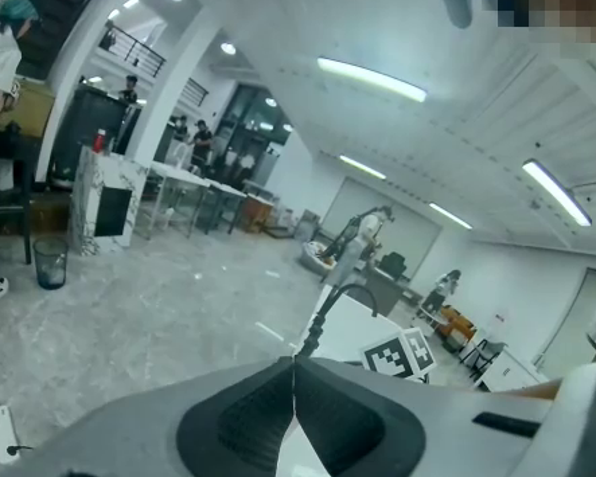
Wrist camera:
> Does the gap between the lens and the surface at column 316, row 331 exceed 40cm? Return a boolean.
True
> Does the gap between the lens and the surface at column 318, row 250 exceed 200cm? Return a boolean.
True
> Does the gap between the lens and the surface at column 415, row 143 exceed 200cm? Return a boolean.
True
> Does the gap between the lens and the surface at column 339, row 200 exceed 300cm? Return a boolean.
True
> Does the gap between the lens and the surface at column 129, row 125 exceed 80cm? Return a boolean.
True
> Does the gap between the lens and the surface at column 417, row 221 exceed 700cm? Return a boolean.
False
